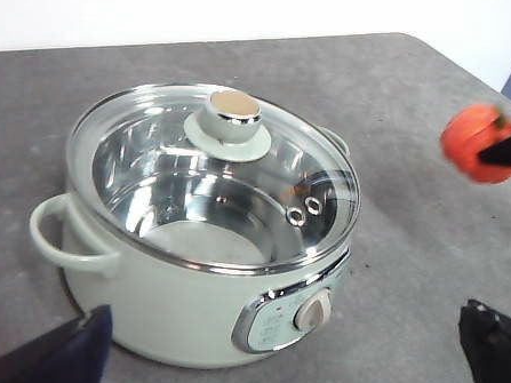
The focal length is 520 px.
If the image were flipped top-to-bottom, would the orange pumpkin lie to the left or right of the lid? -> Right.
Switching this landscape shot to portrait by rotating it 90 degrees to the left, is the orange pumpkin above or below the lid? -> Above.
